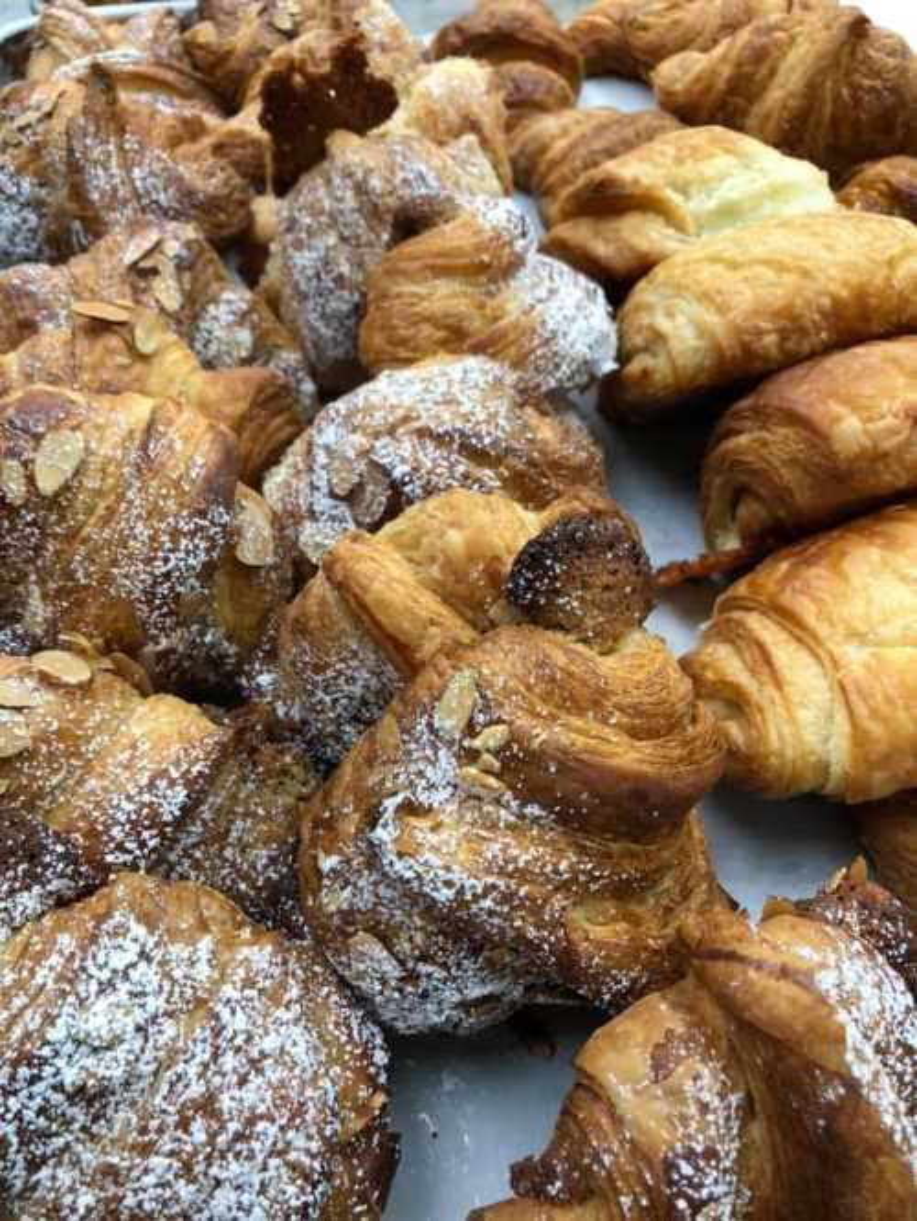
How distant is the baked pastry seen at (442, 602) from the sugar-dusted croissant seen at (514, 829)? roughly 2.5 inches
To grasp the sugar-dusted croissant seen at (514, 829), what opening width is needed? roughly 4.1 inches
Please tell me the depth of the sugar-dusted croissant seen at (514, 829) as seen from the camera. roughly 16.9 inches
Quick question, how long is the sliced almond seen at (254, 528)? roughly 0.8 inches
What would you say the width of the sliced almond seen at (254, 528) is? roughly 0.4 inches
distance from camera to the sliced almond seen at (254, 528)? roughly 19.4 inches
